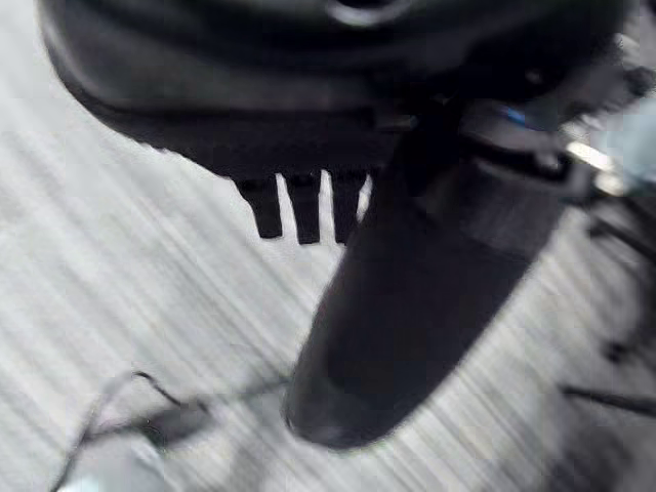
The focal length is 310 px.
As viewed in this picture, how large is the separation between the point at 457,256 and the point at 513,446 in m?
1.069

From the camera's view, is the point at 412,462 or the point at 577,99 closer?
the point at 577,99

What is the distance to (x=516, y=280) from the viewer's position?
6.1 centimetres

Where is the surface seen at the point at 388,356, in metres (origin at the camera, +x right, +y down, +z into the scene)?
(0.011, 0.023, 0.073)

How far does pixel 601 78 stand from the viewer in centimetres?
4.7

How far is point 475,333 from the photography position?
0.069 meters

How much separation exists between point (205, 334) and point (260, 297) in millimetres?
133

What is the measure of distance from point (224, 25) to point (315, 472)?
82.7 centimetres

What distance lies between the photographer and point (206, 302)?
654 millimetres

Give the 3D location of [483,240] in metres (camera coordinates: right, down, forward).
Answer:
(0.024, -0.003, 0.054)

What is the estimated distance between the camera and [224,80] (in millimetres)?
46

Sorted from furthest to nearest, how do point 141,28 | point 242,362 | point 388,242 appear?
point 242,362
point 388,242
point 141,28

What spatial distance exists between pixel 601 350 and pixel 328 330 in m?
1.287

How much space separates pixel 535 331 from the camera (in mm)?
902

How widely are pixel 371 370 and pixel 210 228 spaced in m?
0.664

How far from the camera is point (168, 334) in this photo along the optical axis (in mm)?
635

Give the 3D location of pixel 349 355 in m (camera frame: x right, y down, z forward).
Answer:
(0.001, 0.024, 0.077)

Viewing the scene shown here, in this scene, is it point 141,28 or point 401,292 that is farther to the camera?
point 401,292

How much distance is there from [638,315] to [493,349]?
670 mm

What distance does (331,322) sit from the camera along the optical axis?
7.7cm

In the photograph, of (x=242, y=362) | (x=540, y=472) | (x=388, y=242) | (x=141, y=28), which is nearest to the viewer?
(x=141, y=28)

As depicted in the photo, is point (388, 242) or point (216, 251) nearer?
point (388, 242)

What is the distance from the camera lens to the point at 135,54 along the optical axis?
0.043 metres
